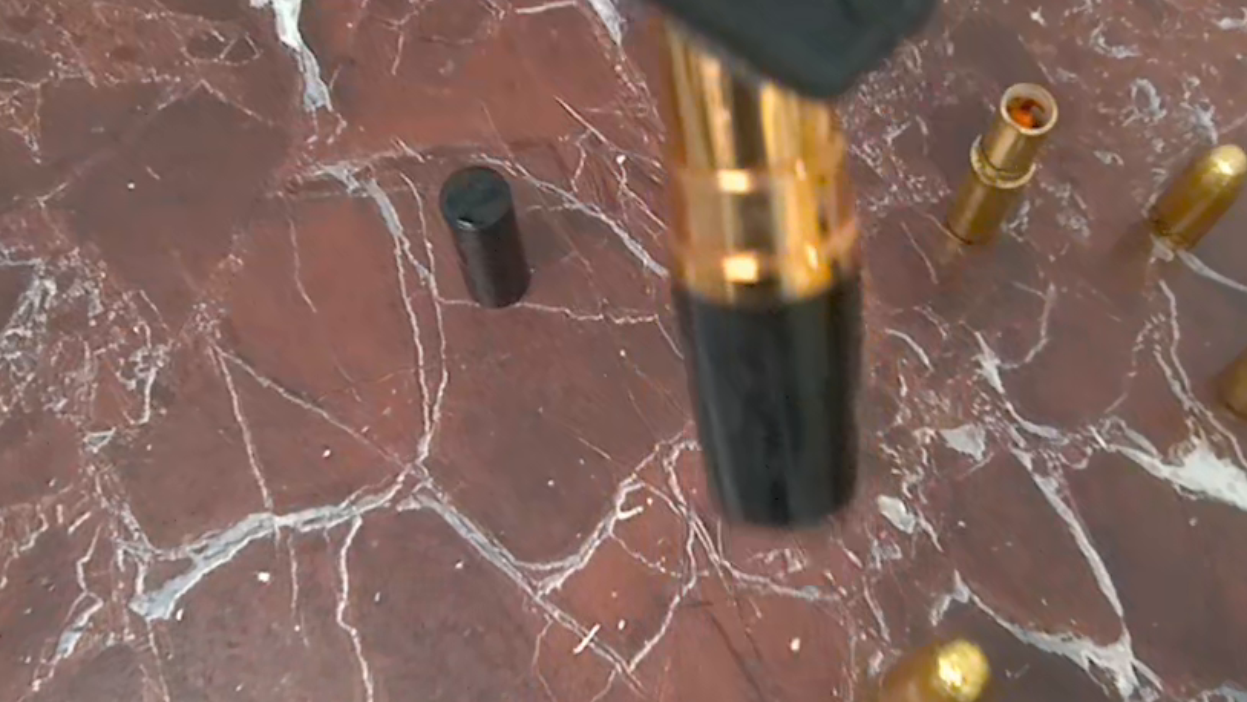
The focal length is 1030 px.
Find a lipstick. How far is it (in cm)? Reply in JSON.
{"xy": [763, 192], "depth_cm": 9.7}
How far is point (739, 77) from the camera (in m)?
0.091
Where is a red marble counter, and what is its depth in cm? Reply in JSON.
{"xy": [71, 639], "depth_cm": 28.2}
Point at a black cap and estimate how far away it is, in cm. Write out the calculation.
Pixel: (486, 236)
Opposite edges: (468, 166), (503, 307)
Apparent size = √((503 - 468)² + (307 - 166)²) = 145 px
True size ≈ 4.5 cm
Distance = focal length · true size / apparent size = 1030 · 4.5 / 145 = 32.0 cm
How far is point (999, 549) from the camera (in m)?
0.307
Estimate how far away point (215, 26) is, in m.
0.361
